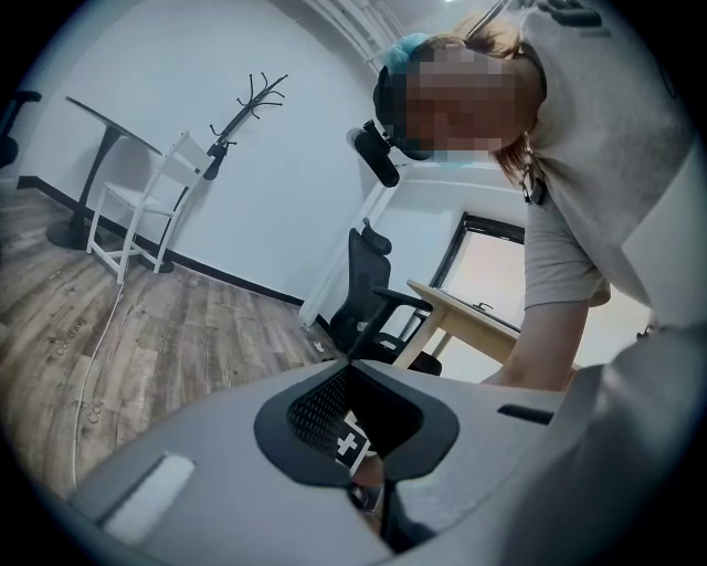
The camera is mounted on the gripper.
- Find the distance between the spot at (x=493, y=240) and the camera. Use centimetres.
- 125.6 cm
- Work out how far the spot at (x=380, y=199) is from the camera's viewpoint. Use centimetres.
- 166.9 cm
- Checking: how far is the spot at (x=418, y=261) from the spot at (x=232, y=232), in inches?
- 65.4 in
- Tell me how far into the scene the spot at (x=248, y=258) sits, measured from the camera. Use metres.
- 1.463 m
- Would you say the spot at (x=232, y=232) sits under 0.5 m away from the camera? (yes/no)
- no
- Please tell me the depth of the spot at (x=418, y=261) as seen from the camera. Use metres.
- 1.377 m
